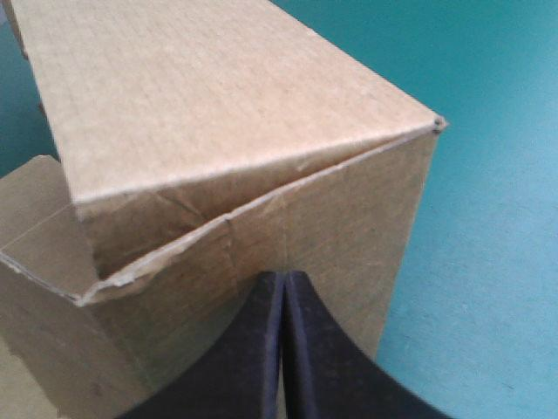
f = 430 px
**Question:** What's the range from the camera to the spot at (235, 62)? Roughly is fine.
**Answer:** 14 centimeters.

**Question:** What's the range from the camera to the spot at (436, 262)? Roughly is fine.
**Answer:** 29 centimeters.

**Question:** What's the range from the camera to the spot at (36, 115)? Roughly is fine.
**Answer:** 47 centimeters.

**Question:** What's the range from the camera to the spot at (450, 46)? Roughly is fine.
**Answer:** 39 centimeters.

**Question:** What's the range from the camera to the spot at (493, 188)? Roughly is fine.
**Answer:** 31 centimeters.

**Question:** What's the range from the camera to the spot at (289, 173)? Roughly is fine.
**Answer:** 11 centimeters.

